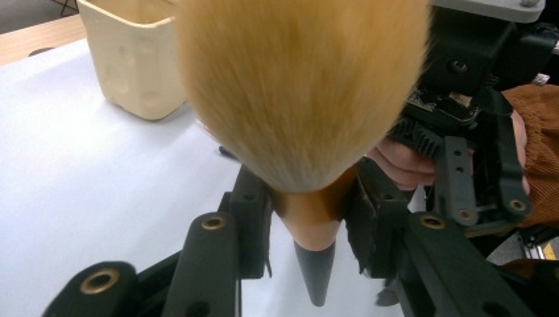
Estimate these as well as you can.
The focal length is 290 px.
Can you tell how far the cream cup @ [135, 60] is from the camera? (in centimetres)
25.8 cm
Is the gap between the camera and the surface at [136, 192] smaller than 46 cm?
Yes
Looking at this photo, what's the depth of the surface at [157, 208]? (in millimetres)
248 mm
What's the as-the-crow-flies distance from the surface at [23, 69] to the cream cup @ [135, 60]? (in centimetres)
17.9 cm
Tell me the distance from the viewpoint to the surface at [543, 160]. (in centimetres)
21.5 cm
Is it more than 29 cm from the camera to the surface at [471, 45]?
No
